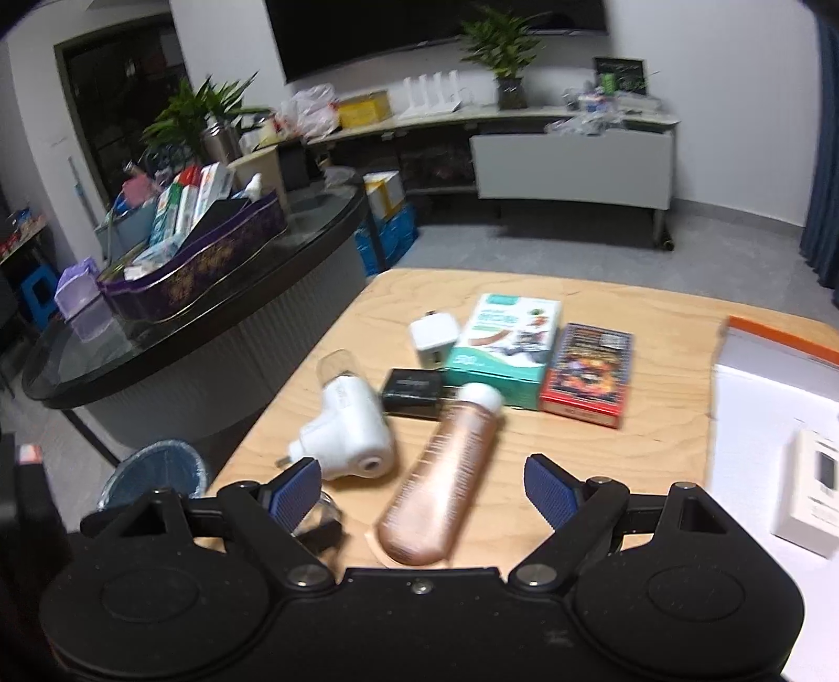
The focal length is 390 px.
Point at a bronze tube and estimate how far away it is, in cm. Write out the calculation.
Position in the image: (446, 477)
Edges: (417, 462), (479, 489)
Span in the image = √((479 - 417)² + (489 - 462)²) = 68 px
True span ≈ 4.2 cm
Distance = focal length · true span / span in the image = 390 · 4.2 / 68 = 24.1 cm
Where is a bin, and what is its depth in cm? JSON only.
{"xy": [155, 472], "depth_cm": 48.1}
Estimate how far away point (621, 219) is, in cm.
128.1
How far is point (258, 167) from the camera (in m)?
0.523
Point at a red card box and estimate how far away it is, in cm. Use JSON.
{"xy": [590, 375], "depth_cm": 26.3}
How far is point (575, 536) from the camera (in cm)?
6.7
